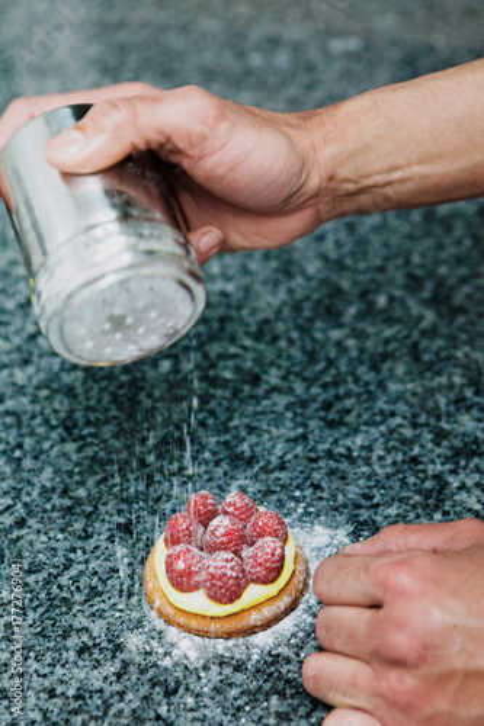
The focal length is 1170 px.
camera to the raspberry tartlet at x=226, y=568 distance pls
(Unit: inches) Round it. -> The raspberry tartlet at x=226, y=568 sits about 22 in away.
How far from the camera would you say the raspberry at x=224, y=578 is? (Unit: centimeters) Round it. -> The camera is 55 cm from the raspberry at x=224, y=578.
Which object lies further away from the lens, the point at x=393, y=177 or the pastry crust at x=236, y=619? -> Farther: the point at x=393, y=177
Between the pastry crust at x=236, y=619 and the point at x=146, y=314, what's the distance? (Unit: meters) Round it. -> It's about 0.15 m.
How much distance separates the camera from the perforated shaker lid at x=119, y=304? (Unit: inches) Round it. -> It's roughly 20 in from the lens.
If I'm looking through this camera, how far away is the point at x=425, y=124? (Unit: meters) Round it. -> Close to 0.66 m.
